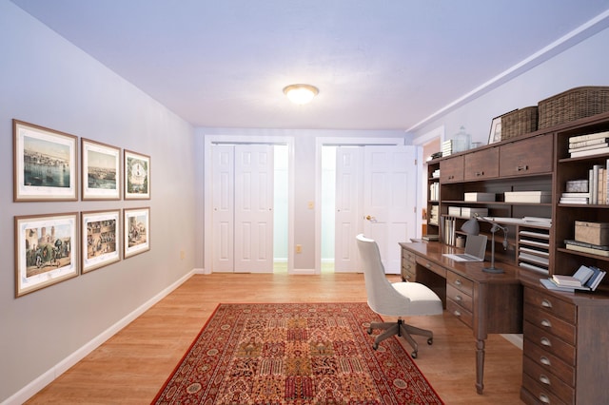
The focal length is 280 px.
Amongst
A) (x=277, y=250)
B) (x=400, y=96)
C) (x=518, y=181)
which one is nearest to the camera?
(x=518, y=181)

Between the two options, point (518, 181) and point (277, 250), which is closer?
point (518, 181)

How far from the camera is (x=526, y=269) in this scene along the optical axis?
6.94 feet

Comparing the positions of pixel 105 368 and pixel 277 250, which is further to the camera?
pixel 277 250

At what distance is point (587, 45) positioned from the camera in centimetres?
199

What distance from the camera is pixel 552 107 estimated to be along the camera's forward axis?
190 cm

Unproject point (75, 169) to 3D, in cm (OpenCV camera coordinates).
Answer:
(-185, -27, 222)

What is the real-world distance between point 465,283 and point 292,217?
311 centimetres

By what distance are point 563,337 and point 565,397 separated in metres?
0.32

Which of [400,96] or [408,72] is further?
[400,96]

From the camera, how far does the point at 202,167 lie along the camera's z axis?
4.75 m

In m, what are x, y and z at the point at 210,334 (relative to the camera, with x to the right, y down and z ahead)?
(-0.92, 1.30, 2.71)

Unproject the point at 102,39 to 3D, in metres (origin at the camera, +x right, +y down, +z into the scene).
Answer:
(-1.55, -1.25, 2.11)

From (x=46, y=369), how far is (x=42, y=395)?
0.55 ft

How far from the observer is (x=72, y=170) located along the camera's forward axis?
219 cm

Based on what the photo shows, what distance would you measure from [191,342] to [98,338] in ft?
2.61

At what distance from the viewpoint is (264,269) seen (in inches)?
192

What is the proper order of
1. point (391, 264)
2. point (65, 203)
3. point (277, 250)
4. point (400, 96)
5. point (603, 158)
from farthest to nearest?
point (277, 250) > point (391, 264) > point (400, 96) > point (65, 203) > point (603, 158)

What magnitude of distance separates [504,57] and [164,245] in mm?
4213

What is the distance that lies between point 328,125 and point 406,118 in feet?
3.91

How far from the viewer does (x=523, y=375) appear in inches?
72.2

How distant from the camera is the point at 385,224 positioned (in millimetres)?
4750

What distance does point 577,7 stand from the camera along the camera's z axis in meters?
1.69
